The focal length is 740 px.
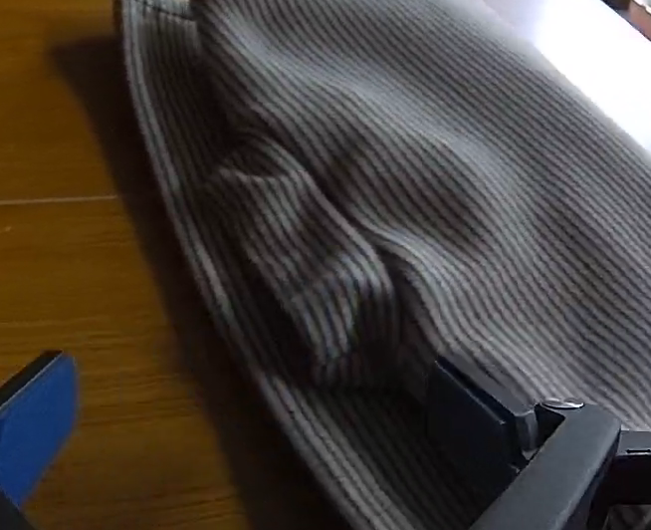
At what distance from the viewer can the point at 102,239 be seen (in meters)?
0.232

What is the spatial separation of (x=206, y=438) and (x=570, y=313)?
110 mm

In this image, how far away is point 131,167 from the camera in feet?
0.857

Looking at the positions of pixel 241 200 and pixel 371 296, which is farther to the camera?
pixel 241 200

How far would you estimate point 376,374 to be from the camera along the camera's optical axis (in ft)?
0.655

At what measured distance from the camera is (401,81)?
0.272m

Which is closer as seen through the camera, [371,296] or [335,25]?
[371,296]

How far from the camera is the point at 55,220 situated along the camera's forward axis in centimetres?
23.2

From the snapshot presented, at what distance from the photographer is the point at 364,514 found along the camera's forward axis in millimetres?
174

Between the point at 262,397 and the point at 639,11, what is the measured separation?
2.188m

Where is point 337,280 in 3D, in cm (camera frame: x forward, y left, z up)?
(20.0, -0.3, -0.4)

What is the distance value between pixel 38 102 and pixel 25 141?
2.7 cm

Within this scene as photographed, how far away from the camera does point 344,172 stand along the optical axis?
23.4 cm

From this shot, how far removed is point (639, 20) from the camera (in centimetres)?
201.7

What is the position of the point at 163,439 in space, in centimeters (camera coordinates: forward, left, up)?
(18.8, 4.1, -4.6)

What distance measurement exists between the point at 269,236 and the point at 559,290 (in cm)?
8.9

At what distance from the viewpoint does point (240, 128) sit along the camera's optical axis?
9.85 inches

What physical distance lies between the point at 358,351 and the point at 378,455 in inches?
1.12

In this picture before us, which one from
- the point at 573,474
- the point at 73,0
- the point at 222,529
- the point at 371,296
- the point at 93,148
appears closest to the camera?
the point at 573,474

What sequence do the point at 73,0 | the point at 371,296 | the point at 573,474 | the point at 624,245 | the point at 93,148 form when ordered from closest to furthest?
1. the point at 573,474
2. the point at 371,296
3. the point at 624,245
4. the point at 93,148
5. the point at 73,0

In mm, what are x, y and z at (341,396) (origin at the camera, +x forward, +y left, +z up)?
(200, -5, -35)

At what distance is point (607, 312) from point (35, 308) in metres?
0.168

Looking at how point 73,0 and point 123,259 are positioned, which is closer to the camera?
point 123,259
